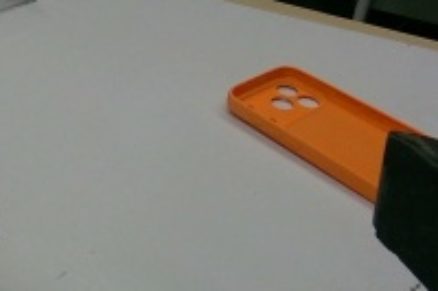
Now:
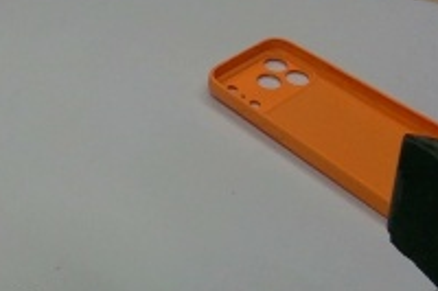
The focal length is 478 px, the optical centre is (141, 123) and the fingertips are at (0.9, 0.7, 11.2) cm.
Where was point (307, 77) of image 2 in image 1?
[317, 102]
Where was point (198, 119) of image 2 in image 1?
[216, 131]
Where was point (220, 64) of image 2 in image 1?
[239, 84]
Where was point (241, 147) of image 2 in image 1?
[261, 157]
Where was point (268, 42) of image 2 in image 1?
[280, 70]
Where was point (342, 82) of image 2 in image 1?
[350, 105]
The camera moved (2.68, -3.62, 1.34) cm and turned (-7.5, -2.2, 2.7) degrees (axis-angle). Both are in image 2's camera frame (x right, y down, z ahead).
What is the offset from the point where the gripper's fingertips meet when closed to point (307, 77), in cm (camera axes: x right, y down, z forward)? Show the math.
Same point in image 1: (317, 102)
Lens distortion: small
Corrected for the turn = (317, 102) rotated by (7.5, 2.2, -2.7) degrees = (338, 29)
Parallax in y = 29 - 77 = -48 px
Pixels from centre = 29 - 123 = -94 px
Depth = (focal length × move down - pixels from centre × move ahead) / parallax = (478 × (-3.62) - (-94) × 1.34) / (-48) = (-1730.36 - (-125.96)) / (-48) = -1604.4 / (-48) = 33.4 cm
Right of the camera = (x - centre x) × depth / focal length = (307 - 141) × 33.4 / 478 = 11.6 cm
Down from the camera = (y - centre y) × depth / focal length = (77 - 123) × 33.4 / 478 = -3.2 cm
Offset = (right, down, depth) - fingertips = (11.6, -3.2, 33.4) - (0.9, 0.7, 11.2) = (10.7, -3.9, 22.2) cm
Between the fingers? no
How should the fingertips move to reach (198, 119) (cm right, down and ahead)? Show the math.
Same point in image 1: (216, 131)
Lens distortion: small
Corrected for the turn = (216, 131) rotated by (7.5, 2.2, -2.7) degrees = (234, 64)
Parallax in y = 64 - 119 = -55 px
Pixels from centre = 64 - 123 = -59 px
Depth = (focal length × move down - pixels from centre × move ahead) / parallax = (478 × (-3.62) - (-59) × 1.34) / (-55) = (-1730.36 - (-79.06)) / (-55) = -1651.3 / (-55) = 30.0 cm
Right of the camera = (x - centre x) × depth / focal length = (198 - 141) × 30.0 / 478 = 3.6 cm
Down from the camera = (y - centre y) × depth / focal length = (119 - 123) × 30.0 / 478 = -0.3 cm
Offset = (right, down, depth) - fingertips = (3.6, -0.3, 30.0) - (0.9, 0.7, 11.2) = (2.7, -1.0, 18.8) cm
Between the fingers? no
